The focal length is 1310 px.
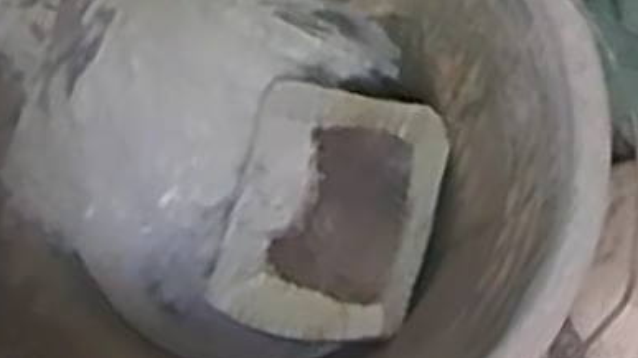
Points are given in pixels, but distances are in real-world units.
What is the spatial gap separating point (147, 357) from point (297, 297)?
67 mm

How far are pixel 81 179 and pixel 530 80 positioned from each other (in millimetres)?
211

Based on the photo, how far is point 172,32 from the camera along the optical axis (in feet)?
1.907

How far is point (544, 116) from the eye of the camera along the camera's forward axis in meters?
0.477

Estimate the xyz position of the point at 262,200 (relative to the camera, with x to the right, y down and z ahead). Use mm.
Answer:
(-25, 9, 576)

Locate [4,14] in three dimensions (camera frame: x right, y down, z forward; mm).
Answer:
(-121, -63, 505)

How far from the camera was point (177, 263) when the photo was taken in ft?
1.939

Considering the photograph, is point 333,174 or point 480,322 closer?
point 480,322

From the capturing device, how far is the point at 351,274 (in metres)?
0.546

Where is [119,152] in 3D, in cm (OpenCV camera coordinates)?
(-8.9, -1.2, 58.7)

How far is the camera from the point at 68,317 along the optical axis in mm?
528

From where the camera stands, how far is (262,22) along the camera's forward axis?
0.599m

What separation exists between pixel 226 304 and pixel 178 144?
8.2 centimetres

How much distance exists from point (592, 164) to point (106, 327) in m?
0.219

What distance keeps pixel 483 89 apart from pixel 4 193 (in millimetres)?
197

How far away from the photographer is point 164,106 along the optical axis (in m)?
0.592

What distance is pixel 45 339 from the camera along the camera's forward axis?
496 mm

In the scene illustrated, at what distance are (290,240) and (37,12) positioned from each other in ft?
0.468

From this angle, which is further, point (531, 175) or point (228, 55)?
point (228, 55)

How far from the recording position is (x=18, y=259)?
0.516 meters

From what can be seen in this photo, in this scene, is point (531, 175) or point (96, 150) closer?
point (531, 175)
